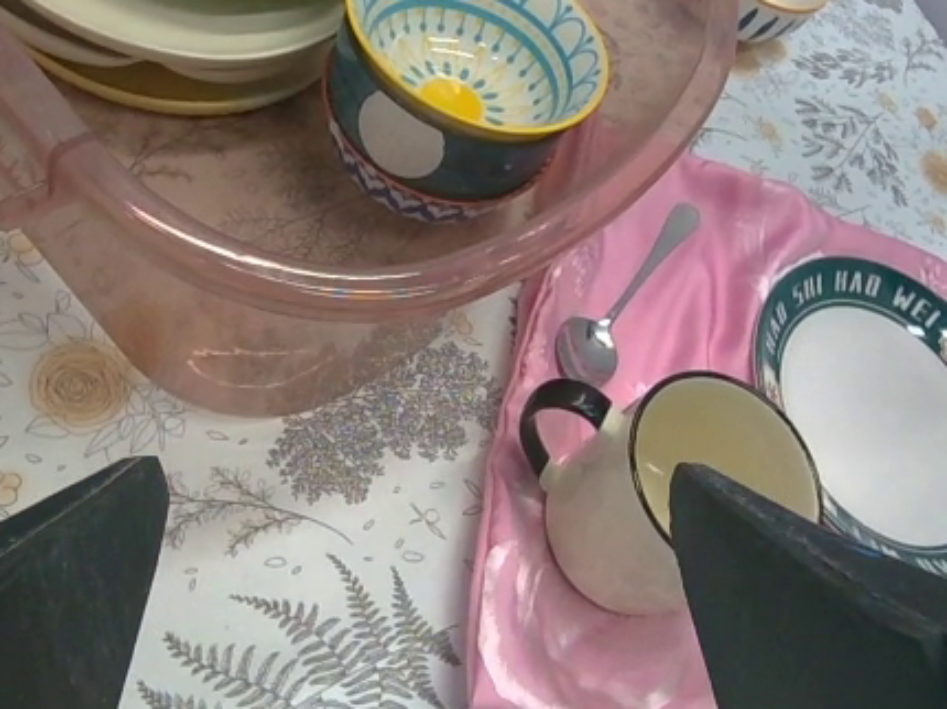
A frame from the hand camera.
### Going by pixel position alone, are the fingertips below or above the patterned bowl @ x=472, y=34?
Below.

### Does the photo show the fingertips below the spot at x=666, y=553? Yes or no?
No.

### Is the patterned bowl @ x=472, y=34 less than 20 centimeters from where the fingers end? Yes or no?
No.

